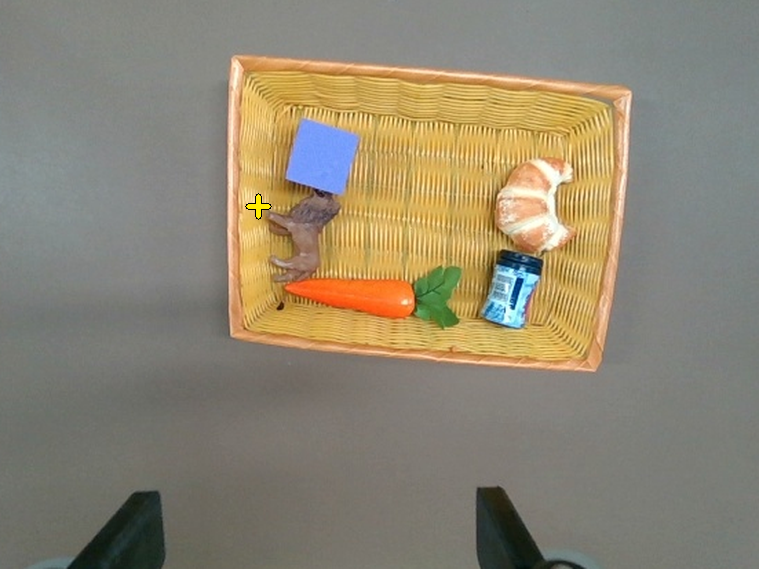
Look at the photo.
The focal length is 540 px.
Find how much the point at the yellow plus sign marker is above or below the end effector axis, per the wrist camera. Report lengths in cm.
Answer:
Up 11.5 centimeters
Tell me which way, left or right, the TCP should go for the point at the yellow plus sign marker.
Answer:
Left
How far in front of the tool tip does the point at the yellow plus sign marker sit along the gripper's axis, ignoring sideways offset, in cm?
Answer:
42.2 centimeters
